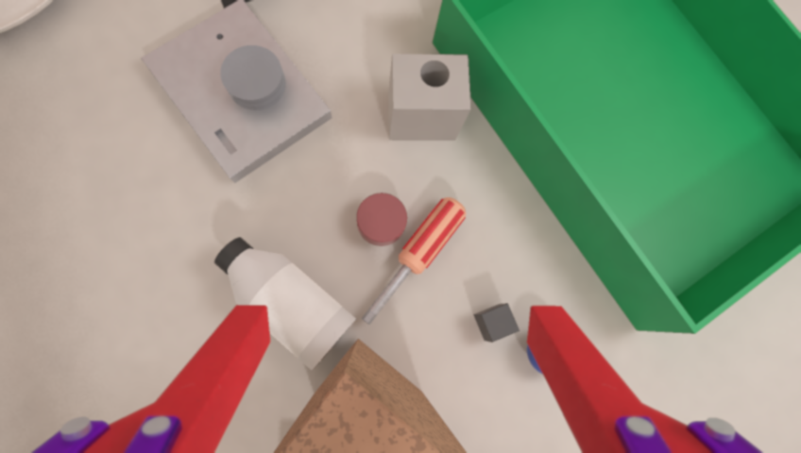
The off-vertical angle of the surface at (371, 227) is 90 degrees.
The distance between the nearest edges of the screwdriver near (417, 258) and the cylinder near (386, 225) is 0.3 in.
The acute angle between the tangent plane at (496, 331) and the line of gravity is 90 degrees.
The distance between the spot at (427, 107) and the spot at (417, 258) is 5.0 in.
